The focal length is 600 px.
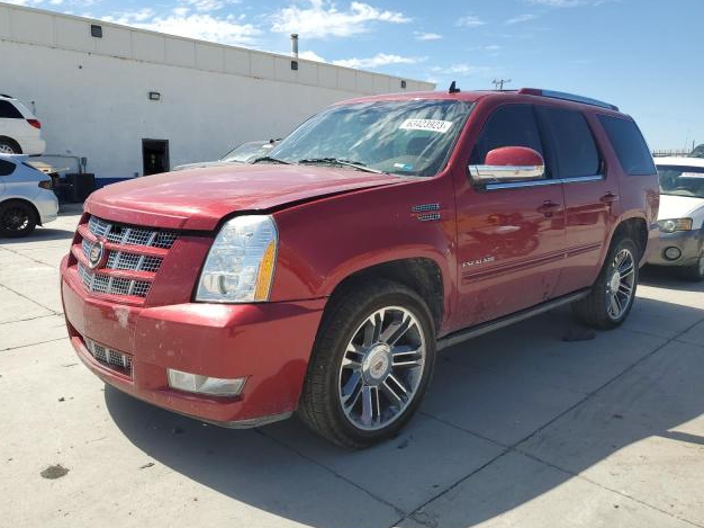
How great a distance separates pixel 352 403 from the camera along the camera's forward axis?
3059 mm

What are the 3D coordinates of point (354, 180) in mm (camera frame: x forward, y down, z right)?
(3193, -440, 15)

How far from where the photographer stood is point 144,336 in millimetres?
2664

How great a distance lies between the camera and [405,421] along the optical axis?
3.31 meters

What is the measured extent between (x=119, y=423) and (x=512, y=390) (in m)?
2.45

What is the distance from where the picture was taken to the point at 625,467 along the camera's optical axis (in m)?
3.02

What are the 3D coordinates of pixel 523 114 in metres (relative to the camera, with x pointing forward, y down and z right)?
(4.20, -1.04, 1.19)

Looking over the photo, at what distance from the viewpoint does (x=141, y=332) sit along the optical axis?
2.67 meters

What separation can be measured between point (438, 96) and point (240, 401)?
2.49 meters

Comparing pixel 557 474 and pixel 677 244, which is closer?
pixel 557 474

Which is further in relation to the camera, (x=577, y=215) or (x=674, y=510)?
(x=577, y=215)

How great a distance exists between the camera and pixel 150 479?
280cm

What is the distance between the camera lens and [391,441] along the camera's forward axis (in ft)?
10.6

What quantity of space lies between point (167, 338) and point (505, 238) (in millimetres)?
2136

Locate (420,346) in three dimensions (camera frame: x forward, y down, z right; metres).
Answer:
(3.30, 0.45, 0.37)

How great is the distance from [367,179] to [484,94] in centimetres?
128

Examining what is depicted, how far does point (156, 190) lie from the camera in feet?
10.3

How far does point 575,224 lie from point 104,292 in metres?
3.25

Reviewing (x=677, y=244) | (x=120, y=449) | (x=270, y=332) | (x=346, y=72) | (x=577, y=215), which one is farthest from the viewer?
(x=346, y=72)

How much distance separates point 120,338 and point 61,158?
55.6 ft

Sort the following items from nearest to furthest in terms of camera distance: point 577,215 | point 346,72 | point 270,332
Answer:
point 270,332, point 577,215, point 346,72

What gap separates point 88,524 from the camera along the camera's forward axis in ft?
8.08

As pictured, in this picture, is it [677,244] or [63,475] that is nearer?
[63,475]
